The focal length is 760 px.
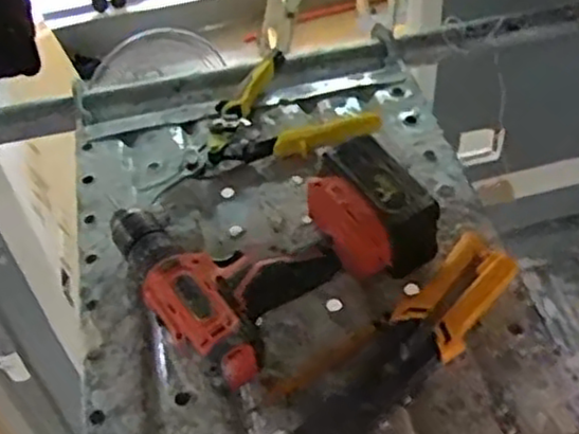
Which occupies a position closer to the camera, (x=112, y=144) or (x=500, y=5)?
(x=112, y=144)

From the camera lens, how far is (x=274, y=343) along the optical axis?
62.7 cm

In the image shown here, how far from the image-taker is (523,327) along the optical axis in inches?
24.22

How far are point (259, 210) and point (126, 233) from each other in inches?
5.15

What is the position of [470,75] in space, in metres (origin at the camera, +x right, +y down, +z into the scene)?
(0.356, -0.278, 1.487)

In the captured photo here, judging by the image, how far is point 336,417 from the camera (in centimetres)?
56.6

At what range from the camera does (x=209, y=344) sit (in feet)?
1.880

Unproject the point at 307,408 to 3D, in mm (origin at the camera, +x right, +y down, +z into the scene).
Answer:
(14, 145, 577)

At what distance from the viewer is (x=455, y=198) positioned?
0.717 m

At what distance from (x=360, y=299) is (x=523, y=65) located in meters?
1.005

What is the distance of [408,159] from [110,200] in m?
0.299

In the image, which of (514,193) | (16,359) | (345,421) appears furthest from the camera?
(514,193)

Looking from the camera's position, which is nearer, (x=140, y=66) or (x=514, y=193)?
(x=514, y=193)

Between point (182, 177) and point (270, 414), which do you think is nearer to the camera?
point (270, 414)

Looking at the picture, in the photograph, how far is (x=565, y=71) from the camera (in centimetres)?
155.0

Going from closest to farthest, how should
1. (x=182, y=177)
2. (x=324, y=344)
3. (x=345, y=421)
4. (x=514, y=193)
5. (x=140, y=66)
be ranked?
(x=345, y=421)
(x=324, y=344)
(x=182, y=177)
(x=514, y=193)
(x=140, y=66)

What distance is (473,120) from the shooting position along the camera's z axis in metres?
1.570

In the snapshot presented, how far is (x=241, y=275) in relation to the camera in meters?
0.619

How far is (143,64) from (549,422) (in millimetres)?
2129

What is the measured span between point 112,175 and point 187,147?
83 mm

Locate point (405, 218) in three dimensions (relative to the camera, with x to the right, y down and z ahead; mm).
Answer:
(93, 1, 606)

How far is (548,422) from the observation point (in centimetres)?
56.3

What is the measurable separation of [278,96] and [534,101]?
916mm
